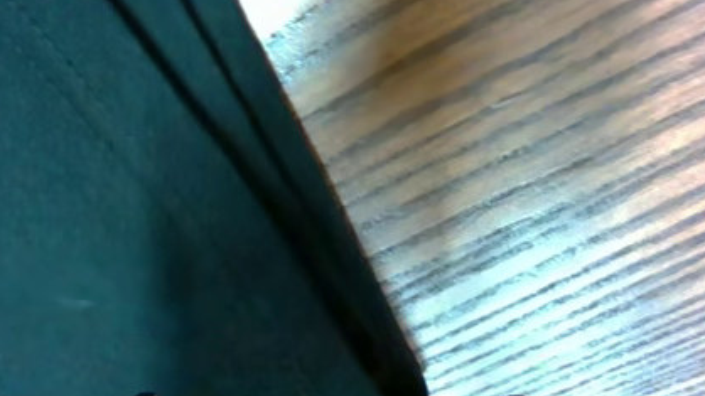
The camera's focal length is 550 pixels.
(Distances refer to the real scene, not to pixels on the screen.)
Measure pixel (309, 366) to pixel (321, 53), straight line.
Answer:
70 mm
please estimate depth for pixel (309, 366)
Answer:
125 mm
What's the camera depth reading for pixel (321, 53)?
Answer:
99 mm
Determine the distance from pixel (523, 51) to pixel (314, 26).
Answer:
37 mm
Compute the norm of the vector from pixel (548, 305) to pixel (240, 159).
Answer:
72 mm
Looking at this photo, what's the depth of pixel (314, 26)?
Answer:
98 mm
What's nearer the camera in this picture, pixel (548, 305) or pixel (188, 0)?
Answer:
pixel (188, 0)
